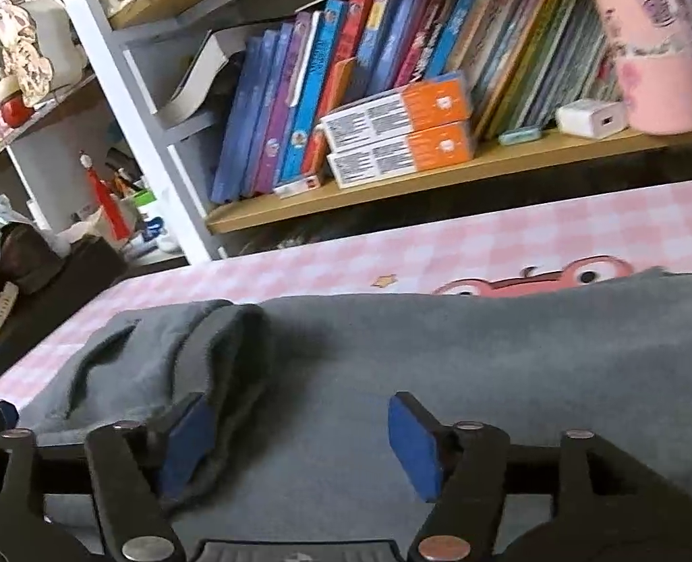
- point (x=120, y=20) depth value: 49 cm
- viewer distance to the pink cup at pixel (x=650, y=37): 31 cm
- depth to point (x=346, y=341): 29 cm
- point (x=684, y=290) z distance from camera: 18 cm
